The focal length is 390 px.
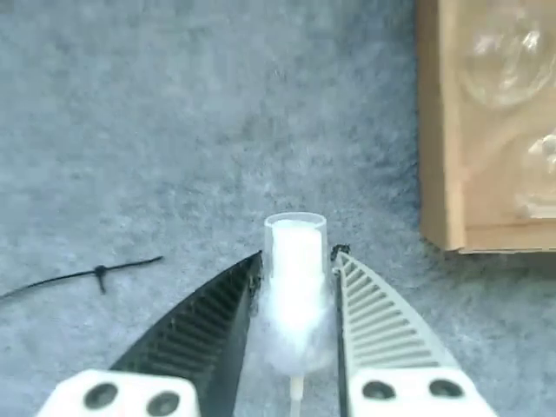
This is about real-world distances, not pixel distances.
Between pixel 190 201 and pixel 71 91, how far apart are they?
0.078 metres

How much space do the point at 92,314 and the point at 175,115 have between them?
0.369 ft

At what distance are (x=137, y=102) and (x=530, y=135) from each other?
0.175m

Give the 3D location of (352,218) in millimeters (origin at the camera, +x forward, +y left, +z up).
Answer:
(183, -35, -5)

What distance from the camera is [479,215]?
0.173 metres

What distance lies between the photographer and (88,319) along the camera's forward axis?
0.206m

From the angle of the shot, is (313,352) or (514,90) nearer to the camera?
(313,352)

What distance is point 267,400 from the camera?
7.83 inches

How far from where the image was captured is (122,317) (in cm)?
20.4

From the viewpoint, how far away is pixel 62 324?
0.685ft

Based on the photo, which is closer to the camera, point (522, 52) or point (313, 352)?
point (313, 352)

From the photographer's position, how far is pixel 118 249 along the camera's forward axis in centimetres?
19.9

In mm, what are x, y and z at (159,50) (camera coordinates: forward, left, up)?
(181, 54, 72)

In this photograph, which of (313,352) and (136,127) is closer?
(313,352)

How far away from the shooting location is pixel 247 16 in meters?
0.174

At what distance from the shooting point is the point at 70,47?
186 millimetres

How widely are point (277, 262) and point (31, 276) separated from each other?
0.160 metres
